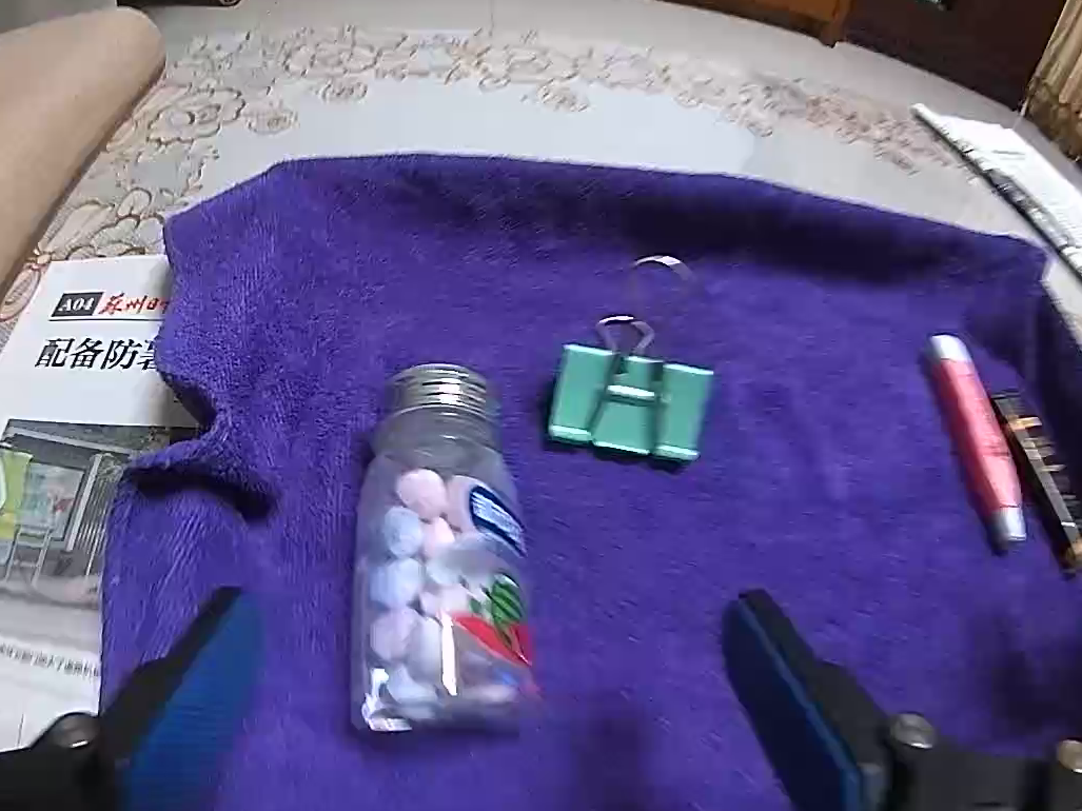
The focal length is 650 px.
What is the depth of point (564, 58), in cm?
34.2
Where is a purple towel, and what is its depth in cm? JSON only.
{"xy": [640, 805], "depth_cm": 12.3}
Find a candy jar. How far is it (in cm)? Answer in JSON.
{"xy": [440, 544], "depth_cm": 12.1}
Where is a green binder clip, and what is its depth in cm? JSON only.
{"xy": [616, 400], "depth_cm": 17.2}
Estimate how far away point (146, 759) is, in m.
0.065
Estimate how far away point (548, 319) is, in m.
0.203
